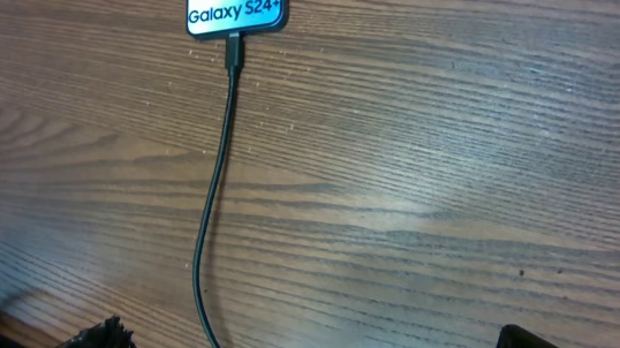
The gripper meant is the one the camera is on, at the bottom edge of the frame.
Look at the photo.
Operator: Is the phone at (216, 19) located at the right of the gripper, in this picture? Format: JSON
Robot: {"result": false}
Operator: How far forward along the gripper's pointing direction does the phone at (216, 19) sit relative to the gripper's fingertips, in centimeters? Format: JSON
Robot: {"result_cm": 21}
